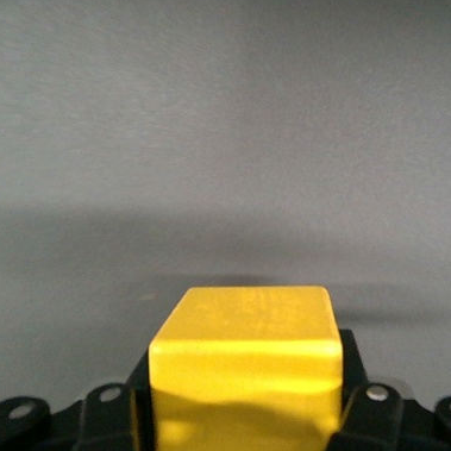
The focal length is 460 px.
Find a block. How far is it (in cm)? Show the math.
Pixel: (245, 367)
Edges: (150, 383), (343, 383)
Size in the image = 343 - 150 = 193 px
Real size ≈ 4.7 cm
Depth = focal length * real size / size in the image = 460 * 4.7 / 193 = 11.2 cm
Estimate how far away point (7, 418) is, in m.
0.10
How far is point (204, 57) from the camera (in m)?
0.21
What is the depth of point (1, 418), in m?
0.10
